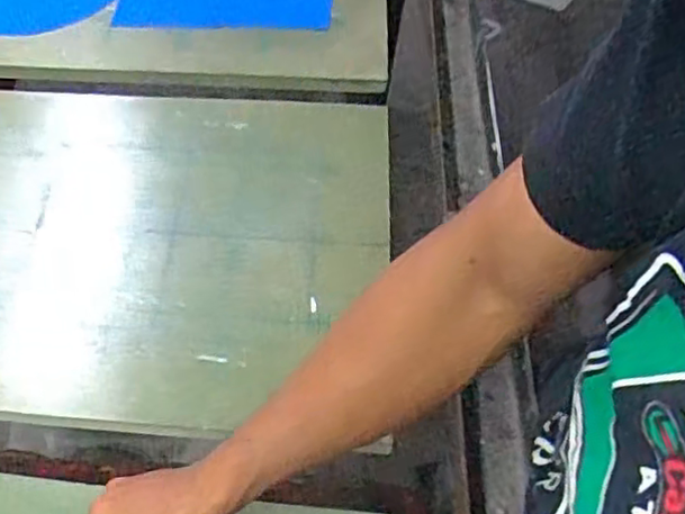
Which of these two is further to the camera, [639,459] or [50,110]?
[50,110]

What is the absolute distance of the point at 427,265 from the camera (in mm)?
435

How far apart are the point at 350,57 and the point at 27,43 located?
424 mm

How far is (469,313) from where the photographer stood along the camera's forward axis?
42.4 cm

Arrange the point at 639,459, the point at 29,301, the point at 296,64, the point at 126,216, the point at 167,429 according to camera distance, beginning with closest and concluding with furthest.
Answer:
the point at 639,459, the point at 167,429, the point at 29,301, the point at 126,216, the point at 296,64

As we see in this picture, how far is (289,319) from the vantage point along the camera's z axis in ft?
2.303

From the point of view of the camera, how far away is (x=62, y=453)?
69.2cm

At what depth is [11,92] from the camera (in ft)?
2.881

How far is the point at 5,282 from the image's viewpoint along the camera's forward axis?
2.306 ft

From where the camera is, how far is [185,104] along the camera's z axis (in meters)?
0.893

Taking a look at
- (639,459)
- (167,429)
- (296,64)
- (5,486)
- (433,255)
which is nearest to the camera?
(639,459)

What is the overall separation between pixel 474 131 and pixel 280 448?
0.552 m

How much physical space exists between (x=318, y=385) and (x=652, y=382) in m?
0.188

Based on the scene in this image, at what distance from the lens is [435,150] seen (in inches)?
34.98

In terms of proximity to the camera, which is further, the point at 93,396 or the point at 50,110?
the point at 50,110

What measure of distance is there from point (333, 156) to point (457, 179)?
0.465ft

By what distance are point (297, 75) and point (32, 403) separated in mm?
545

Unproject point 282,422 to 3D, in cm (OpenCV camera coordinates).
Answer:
(-3.8, 10.6, 45.9)

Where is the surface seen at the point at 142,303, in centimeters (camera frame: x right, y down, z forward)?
(-19.7, 4.5, 69.6)

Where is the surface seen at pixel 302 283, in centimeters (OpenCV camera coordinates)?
(-4.2, 2.7, 73.3)

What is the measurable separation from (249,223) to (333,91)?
0.263m

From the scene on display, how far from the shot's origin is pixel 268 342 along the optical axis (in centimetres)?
68.3

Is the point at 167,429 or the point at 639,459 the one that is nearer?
the point at 639,459
